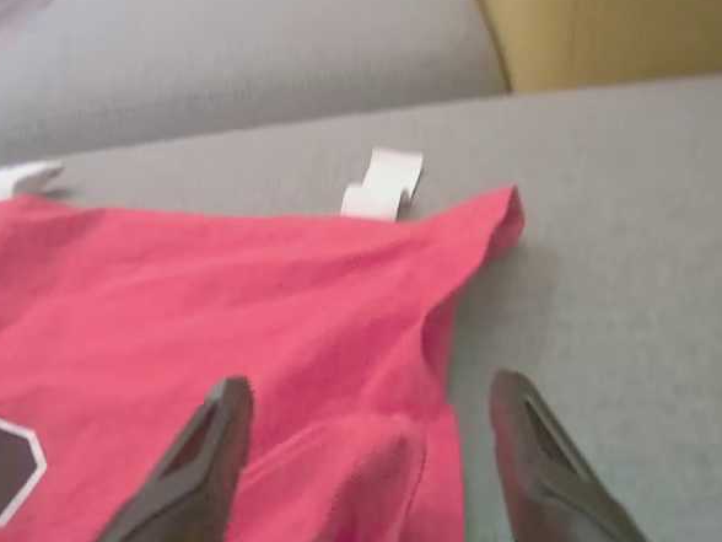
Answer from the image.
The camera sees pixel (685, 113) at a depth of 32.8 centimetres.
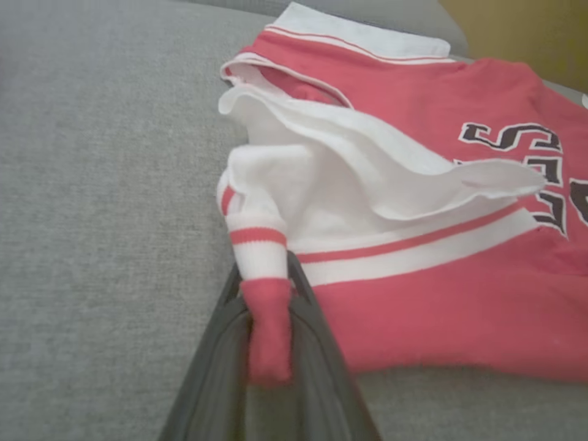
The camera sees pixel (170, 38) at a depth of 19.6 centimetres.
